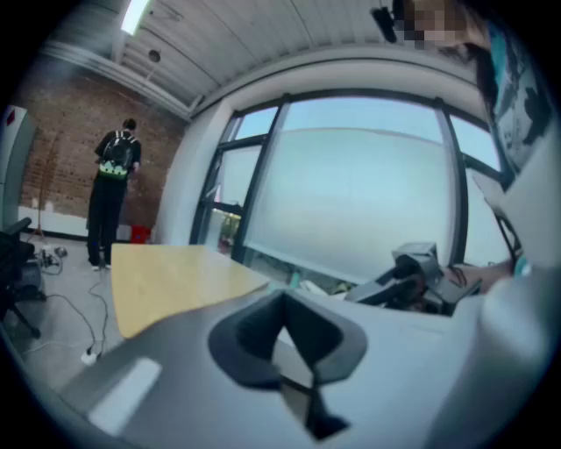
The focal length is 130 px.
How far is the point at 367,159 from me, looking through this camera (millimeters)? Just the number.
921
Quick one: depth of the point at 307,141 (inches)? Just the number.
46.8
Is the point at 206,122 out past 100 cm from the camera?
Yes
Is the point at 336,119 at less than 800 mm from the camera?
No
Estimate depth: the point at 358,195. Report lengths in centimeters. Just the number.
93.6
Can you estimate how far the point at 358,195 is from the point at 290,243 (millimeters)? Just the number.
683
